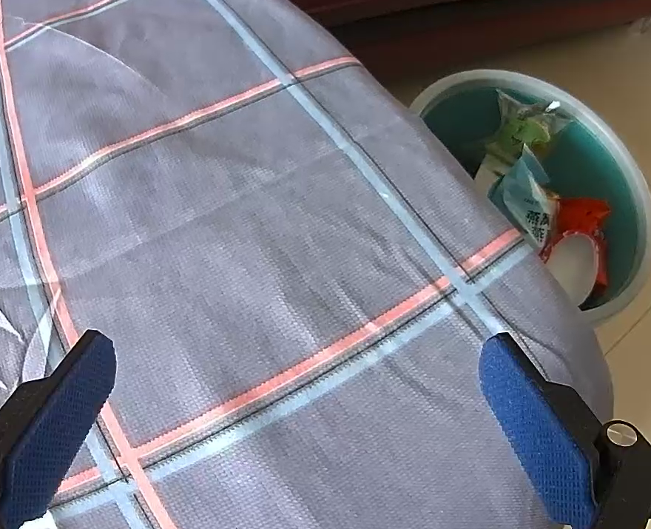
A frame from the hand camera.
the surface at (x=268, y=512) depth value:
0.16 meters
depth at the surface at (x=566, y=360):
0.19 meters
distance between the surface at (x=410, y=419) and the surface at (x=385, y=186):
0.11 meters
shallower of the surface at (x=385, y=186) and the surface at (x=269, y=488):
the surface at (x=269, y=488)
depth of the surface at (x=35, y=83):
0.24 meters
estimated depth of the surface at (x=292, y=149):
0.23 meters
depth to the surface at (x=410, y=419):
0.18 meters
